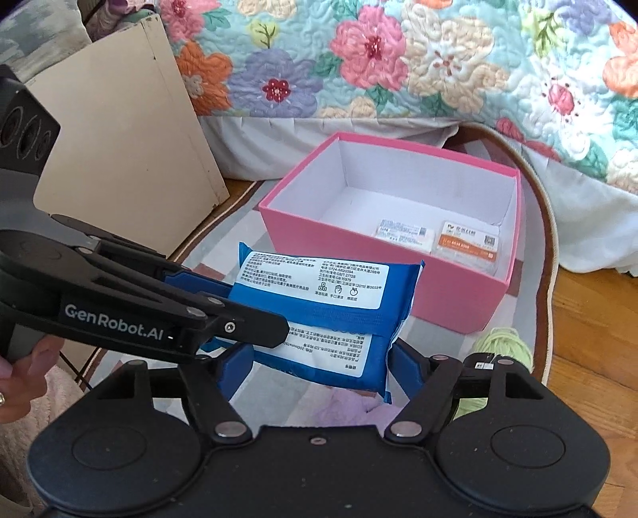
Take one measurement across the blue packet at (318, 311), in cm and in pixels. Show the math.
True span ~ 6.4 cm
Edge pixels: (306, 379), (329, 258)
Span in pixels = sqrt((329 - 306)**2 + (379 - 258)**2) = 123 px
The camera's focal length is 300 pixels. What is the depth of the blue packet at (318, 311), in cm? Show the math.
Distance from the camera = focal length * true span / span in pixels = 300 * 6.4 / 123 = 15.6 cm
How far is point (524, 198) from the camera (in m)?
0.342
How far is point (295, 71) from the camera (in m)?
0.415
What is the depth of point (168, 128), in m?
0.390
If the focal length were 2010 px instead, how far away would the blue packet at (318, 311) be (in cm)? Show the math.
Distance from the camera = focal length * true span / span in pixels = 2010 * 6.4 / 123 = 104.6 cm
